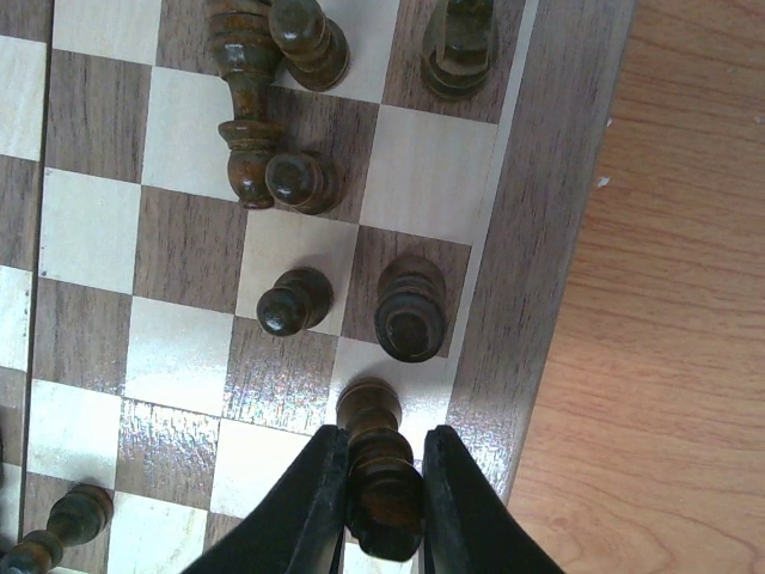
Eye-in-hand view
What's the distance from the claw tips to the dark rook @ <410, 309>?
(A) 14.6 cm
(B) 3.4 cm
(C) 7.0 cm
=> B
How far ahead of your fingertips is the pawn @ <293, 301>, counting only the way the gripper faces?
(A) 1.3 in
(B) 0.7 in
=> B
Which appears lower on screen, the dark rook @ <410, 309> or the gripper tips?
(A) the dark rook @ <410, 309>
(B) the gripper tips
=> B
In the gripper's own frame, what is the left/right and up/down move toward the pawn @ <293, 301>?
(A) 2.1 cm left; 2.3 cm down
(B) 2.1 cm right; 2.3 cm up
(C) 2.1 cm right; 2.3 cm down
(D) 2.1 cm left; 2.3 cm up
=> D
